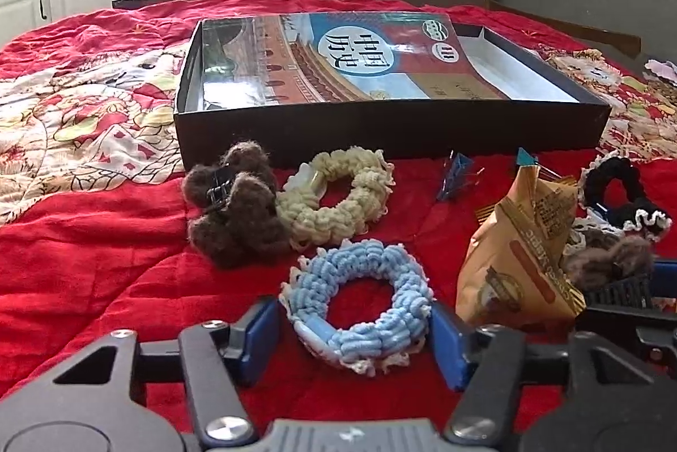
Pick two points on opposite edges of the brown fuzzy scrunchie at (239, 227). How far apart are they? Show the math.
Actual span ≈ 4.9 cm
Opposite edges: (220, 160), (245, 263)
Span in pixels = √((245 − 220)² + (263 − 160)²) = 106 px
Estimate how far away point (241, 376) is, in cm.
10.0
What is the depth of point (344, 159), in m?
0.22
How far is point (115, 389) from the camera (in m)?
0.07
